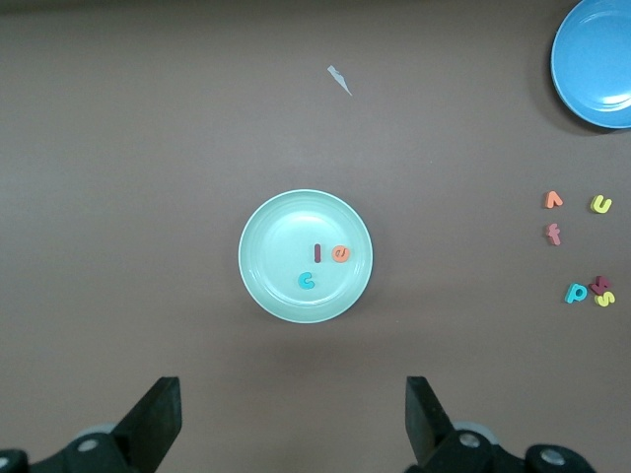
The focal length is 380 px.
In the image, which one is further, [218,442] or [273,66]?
[218,442]

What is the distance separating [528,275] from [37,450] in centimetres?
82.4

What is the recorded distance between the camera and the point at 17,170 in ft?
1.918

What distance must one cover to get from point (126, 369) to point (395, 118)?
0.570 m

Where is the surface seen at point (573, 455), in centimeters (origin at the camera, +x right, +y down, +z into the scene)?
(6.3, 5.3, 9.4)

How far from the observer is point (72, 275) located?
59.3 centimetres

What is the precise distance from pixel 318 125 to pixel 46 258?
18.53 inches

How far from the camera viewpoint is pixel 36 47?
572 millimetres

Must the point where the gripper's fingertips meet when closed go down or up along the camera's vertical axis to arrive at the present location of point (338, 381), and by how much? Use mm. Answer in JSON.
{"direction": "down", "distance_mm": 158}

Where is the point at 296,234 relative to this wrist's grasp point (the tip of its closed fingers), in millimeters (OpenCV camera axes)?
(-23, -73, 412)

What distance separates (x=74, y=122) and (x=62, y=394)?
1.407ft

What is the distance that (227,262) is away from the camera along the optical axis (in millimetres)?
587

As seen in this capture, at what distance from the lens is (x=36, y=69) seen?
0.574 metres

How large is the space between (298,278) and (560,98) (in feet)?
1.556

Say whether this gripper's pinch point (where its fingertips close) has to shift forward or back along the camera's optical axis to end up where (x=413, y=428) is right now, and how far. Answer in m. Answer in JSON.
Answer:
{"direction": "back", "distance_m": 0.027}

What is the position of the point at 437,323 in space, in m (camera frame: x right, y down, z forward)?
(0.183, 0.128, 0.587)

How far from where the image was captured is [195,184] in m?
0.581

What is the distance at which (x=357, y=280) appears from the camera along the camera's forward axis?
0.567 metres

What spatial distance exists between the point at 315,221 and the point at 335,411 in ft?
0.984

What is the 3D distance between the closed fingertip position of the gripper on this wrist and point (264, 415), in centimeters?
49.1

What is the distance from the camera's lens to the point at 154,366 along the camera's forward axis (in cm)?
59.9

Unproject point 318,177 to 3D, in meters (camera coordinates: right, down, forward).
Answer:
(0.001, -0.095, 0.577)

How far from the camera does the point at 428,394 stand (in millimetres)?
132

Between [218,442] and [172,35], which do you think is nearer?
[172,35]
